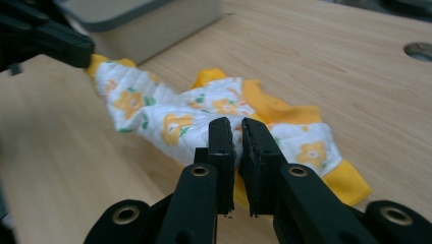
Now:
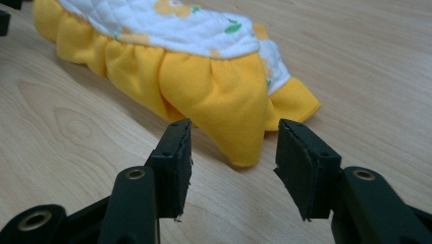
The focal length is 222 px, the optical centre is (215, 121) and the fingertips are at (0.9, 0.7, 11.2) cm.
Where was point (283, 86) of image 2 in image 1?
[336, 169]
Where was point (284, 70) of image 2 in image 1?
[336, 153]
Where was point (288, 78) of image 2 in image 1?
[340, 161]
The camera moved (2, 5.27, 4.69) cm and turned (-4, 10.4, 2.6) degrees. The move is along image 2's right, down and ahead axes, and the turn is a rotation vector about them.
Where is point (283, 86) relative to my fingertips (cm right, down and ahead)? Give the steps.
Same point in image 1: (336, 169)
Lens distortion: small
With the camera's turn undone = (336, 169) rotated by (4, -10.4, -2.6) degrees = (288, 146)
Disparity in y = 146 − 86 = 60 px
Pixels from centre = 146 − 121 = 25 px
Depth = (focal length × move down − pixels from centre × move ahead) / disparity = (222 × 5.27 − 25 × 4.69) / 60 = (1169.94 − 117.25) / 60 = 1052.69 / 60 = 17.5 cm
Right of the camera = (x − centre x) × depth / focal length = (283 − 215) × 17.5 / 222 = 5.4 cm
Down from the camera = (y − centre y) × depth / focal length = (86 − 121) × 17.5 / 222 = -2.8 cm
Offset = (right, down, depth) − fingertips = (5.4, -2.8, 17.5) − (0.9, 0.7, 11.2) = (4.5, -3.5, 6.3) cm
Would closing now pinch that exact spot? no
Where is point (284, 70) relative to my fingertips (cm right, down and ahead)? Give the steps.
Same point in image 1: (336, 153)
Lens distortion: small
With the camera's turn undone = (336, 153) rotated by (4, -10.4, -2.6) degrees = (288, 131)
Disparity in y = 131 − 70 = 61 px
Pixels from centre = 131 − 121 = 10 px
Depth = (focal length × move down − pixels from centre × move ahead) / disparity = (222 × 5.27 − 10 × 4.69) / 61 = (1169.94 − 46.9) / 61 = 1123.04 / 61 = 18.4 cm
Right of the camera = (x − centre x) × depth / focal length = (284 − 215) × 18.4 / 222 = 5.7 cm
Down from the camera = (y − centre y) × depth / focal length = (70 − 121) × 18.4 / 222 = -4.2 cm
Offset = (right, down, depth) − fingertips = (5.7, -4.2, 18.4) − (0.9, 0.7, 11.2) = (4.8, -4.9, 7.2) cm
Would closing now pinch that exact spot? no
